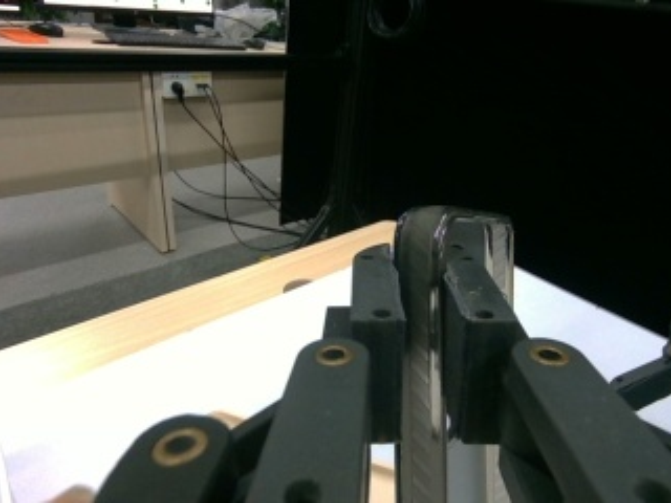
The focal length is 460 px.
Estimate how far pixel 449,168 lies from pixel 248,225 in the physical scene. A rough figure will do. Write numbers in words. one hundred four centimetres
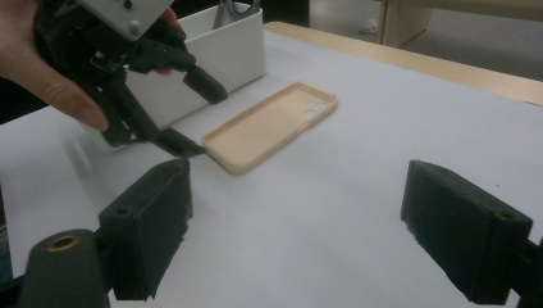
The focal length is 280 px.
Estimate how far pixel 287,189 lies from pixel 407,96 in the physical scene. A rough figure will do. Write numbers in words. twenty-one centimetres
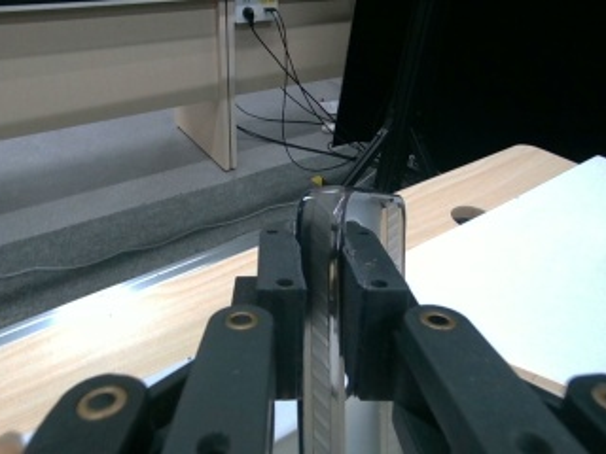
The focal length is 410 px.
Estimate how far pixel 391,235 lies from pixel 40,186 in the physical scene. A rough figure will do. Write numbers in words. one hundred eighty-six centimetres
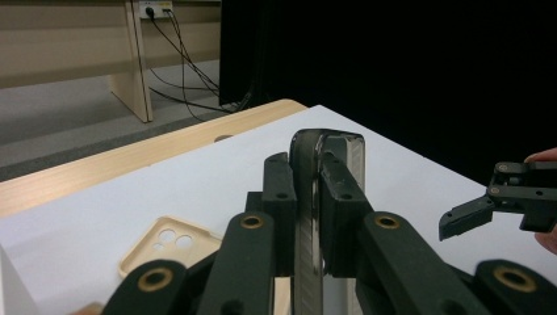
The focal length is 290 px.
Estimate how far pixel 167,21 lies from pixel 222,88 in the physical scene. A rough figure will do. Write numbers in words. forty-three centimetres
